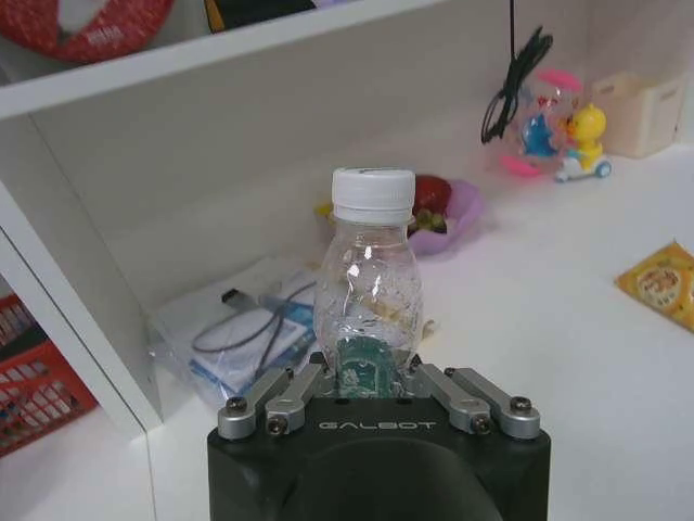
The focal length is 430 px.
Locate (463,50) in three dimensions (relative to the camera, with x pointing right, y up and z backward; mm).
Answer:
(210, 367, -727)

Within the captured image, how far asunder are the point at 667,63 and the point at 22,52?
97.2 centimetres

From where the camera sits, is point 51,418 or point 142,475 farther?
point 51,418

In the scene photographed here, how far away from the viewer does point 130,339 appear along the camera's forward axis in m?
0.489

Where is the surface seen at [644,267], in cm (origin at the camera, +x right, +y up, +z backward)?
(32.8, -0.5, -45.6)

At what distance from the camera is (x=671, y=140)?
77.1 centimetres

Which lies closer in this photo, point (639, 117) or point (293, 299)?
point (293, 299)

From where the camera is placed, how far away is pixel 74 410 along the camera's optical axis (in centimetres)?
49.0

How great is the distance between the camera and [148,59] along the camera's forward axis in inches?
12.88

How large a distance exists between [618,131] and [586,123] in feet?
0.444

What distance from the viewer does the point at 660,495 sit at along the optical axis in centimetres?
31.0

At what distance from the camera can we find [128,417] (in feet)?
1.450

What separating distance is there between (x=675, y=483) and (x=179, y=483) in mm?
413

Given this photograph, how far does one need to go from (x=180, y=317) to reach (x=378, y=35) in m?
0.514

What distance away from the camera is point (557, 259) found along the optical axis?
0.564 m

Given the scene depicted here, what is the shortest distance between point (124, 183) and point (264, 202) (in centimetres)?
19.9

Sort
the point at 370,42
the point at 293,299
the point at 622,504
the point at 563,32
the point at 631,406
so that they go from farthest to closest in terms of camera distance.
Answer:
the point at 563,32, the point at 370,42, the point at 293,299, the point at 631,406, the point at 622,504

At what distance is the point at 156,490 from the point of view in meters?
0.397

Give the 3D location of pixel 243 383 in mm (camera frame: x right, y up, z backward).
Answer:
(-104, -127, -447)

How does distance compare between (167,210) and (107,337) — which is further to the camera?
(167,210)

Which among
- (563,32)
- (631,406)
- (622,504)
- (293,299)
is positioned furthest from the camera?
(563,32)

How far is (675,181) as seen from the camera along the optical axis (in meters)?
0.665

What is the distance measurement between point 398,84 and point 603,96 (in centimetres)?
39.1
